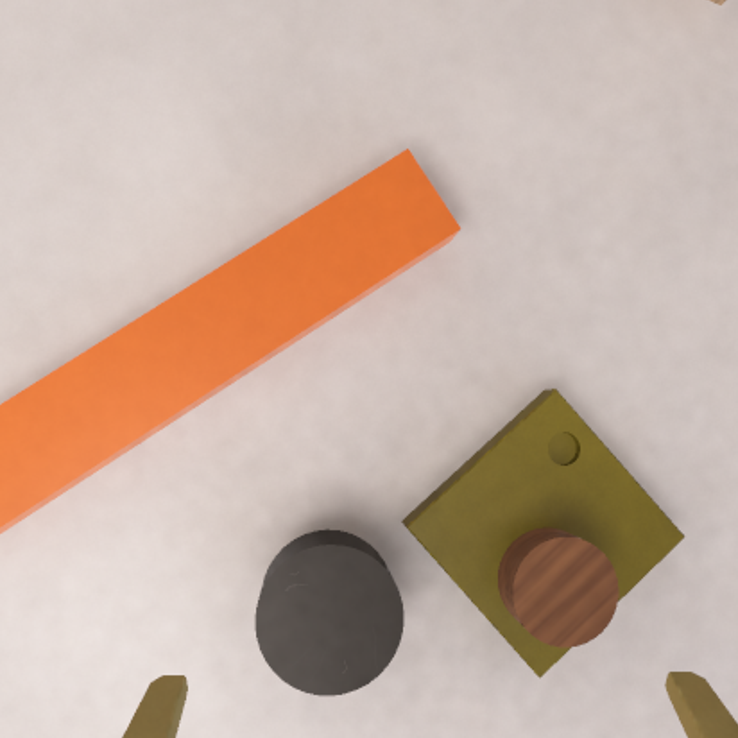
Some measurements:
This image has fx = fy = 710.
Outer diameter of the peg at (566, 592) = 3.0 cm
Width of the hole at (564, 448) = 1.0 cm
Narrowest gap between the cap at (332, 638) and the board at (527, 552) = 1.2 cm
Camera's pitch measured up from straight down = 6°
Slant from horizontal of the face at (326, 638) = 0°
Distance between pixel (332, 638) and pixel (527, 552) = 5.9 cm
